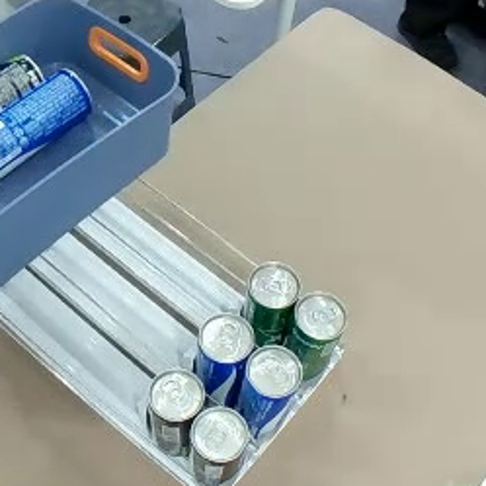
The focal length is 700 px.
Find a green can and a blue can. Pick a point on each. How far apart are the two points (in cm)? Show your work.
Green can: pixel (319, 321), depth ≈ 66.4 cm
Blue can: pixel (55, 106), depth ≈ 62.5 cm
Difference in the image plane ≈ 31.8 cm
Depth difference = 66.4 − 62.5 = 3.9 cm
Total distance = √(difference in the image plane² + depth difference²) = √(31.8² + 3.9²) = 32.0 cm
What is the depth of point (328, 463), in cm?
74.3
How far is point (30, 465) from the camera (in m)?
0.703
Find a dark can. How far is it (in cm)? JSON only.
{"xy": [6, 84], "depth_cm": 62.7}
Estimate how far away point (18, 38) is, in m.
0.646
